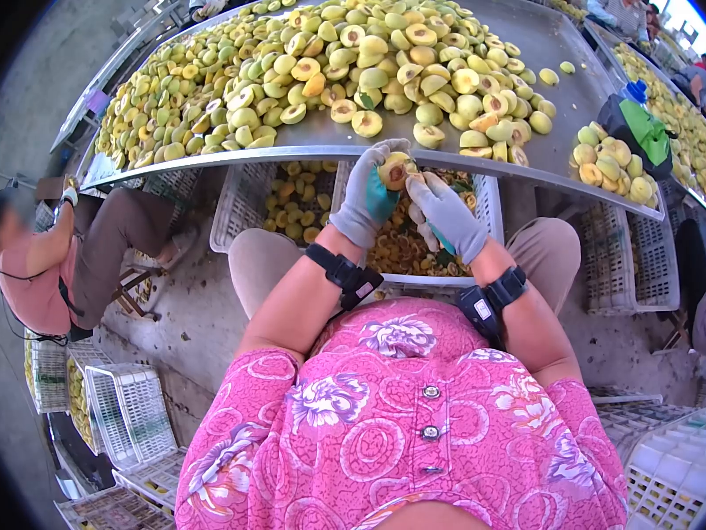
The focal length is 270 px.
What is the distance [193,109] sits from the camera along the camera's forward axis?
60.1 cm

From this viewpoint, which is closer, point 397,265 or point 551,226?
point 551,226

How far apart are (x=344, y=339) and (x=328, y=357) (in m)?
0.068

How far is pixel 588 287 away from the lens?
758 mm

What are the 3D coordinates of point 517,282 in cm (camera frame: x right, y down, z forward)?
(20.2, 2.0, 28.9)

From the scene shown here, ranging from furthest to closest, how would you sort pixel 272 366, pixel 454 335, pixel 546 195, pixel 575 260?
pixel 546 195 → pixel 575 260 → pixel 454 335 → pixel 272 366

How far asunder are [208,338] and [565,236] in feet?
3.867

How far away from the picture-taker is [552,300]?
0.354m

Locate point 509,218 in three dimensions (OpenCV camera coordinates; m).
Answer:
(0.558, -0.170, 0.847)

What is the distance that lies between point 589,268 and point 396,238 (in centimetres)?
82.2

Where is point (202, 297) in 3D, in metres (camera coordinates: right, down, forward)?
(-0.618, 0.128, 0.986)

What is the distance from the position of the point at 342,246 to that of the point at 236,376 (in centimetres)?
20.8

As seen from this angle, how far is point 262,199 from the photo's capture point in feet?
3.134

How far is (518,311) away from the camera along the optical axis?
291 millimetres

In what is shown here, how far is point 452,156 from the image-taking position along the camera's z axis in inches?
16.76

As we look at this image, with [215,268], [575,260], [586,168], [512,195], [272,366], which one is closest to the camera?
[272,366]

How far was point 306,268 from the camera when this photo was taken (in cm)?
34.8

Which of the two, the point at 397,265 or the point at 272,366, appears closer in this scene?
the point at 272,366

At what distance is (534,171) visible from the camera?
0.404 m

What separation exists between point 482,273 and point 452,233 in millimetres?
65

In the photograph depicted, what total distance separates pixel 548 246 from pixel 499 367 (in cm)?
26.8

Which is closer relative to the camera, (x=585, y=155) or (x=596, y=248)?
(x=585, y=155)

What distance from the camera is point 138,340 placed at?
100.7 centimetres
